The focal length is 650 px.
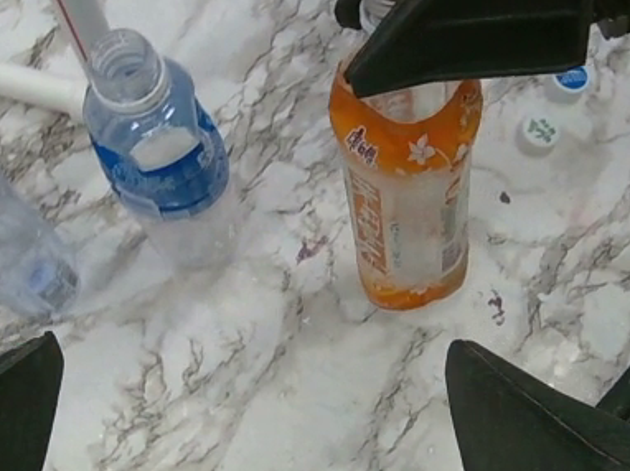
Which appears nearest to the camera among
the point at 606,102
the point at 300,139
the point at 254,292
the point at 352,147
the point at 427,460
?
the point at 352,147

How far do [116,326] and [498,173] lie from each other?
295mm

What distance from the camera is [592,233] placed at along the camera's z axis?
1.562ft

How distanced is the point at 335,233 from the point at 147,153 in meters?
0.202

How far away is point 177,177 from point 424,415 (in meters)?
0.234

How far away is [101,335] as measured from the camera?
42.1cm

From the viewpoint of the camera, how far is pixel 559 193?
0.485 metres

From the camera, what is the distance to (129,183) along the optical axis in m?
0.304

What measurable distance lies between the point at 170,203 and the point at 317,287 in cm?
15.2

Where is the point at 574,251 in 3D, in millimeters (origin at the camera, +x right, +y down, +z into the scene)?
(185, 12, 470)

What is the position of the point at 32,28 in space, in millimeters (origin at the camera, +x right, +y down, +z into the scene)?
(-219, -160, 497)

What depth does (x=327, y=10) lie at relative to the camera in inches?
20.60

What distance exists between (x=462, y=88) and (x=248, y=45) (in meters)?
0.277

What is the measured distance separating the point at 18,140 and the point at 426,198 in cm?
31.9

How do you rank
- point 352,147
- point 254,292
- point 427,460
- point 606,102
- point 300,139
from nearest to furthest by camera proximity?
point 352,147, point 427,460, point 254,292, point 300,139, point 606,102

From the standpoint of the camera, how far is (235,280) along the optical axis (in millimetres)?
442

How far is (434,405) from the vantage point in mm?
424

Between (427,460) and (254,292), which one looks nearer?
(427,460)

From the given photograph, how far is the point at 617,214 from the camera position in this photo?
19.00 inches

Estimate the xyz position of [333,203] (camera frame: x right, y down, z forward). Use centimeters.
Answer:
(1.3, -2.3, 46.8)

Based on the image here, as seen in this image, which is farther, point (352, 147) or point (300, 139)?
point (300, 139)

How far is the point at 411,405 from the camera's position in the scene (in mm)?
423

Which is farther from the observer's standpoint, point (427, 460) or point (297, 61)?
point (297, 61)
